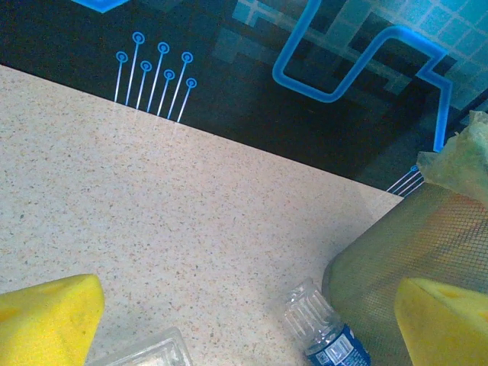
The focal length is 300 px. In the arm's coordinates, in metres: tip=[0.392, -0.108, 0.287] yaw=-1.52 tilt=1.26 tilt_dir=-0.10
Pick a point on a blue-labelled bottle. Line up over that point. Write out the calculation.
Blue-labelled bottle: pixel (324, 332)
Where the gripper would land: below the image
Gap right in the image ≈ 0.200 m
Gap up in the image ≈ 0.070 m
Image right, in the arm's axes = (cos(yaw), sin(yaw)) = (cos(-1.52), sin(-1.52)) = (0.051, -0.999)
Image up, in the arm's axes = (-sin(yaw), cos(yaw)) = (0.999, 0.051)
Move = gap right × image right + gap up × image up = 0.200 × (0.051, -0.999) + 0.070 × (0.999, 0.051) = (0.080, -0.196) m
Target = tip + move = (0.392, -0.108) + (0.080, -0.196) = (0.472, -0.304) m
Distance to move = √(0.080² + (-0.196)²) = 0.212 m
Lined up to begin with (within 0.02 m)? 0.212 ≥ 0.02, so no
